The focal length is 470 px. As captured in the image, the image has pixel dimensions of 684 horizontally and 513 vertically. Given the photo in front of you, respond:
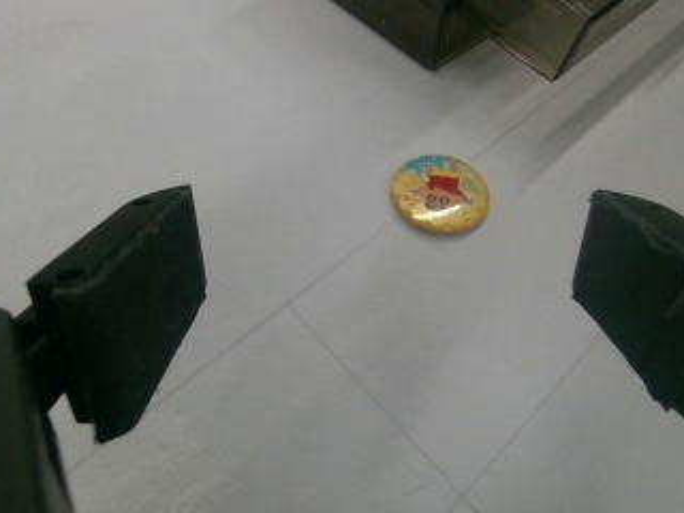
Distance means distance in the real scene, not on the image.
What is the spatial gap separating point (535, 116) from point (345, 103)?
0.098 metres

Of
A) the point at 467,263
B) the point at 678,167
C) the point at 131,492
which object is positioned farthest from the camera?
the point at 678,167

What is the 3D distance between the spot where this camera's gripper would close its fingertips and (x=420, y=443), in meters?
0.088

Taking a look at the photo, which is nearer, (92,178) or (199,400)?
(199,400)

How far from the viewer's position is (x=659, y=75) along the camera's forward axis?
0.819 ft

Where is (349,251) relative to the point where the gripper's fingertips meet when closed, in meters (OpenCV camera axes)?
(-0.005, 0.002, 0.089)

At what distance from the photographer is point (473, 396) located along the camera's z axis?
0.546 ft

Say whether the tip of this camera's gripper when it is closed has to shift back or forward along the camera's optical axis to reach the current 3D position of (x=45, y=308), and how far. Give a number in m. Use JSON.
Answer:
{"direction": "back", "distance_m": 0.040}

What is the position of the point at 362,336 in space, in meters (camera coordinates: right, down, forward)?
(0.008, 0.031, 0.178)

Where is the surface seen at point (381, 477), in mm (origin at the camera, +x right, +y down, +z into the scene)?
(13, 74, 153)

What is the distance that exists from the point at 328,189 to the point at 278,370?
0.086 meters

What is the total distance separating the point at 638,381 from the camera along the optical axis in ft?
0.550

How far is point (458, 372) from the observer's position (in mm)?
170

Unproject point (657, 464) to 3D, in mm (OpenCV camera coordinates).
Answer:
(108, 72, 154)

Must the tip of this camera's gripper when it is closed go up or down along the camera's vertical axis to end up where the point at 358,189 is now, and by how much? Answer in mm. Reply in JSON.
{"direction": "up", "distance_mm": 26}

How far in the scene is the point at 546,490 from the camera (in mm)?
151

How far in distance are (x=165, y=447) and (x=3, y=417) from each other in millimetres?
121

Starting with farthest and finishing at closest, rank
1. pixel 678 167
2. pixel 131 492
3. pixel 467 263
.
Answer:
pixel 678 167
pixel 467 263
pixel 131 492

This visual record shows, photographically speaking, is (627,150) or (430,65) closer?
(627,150)

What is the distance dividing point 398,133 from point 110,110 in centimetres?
14.7

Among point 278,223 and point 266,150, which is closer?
point 278,223

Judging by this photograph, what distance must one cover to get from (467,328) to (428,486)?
0.193ft

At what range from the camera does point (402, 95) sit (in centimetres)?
24.4

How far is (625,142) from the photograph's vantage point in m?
0.226

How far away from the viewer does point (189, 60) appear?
0.259 meters

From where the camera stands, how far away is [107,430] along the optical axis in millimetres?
74

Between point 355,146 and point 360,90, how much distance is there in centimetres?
4.0
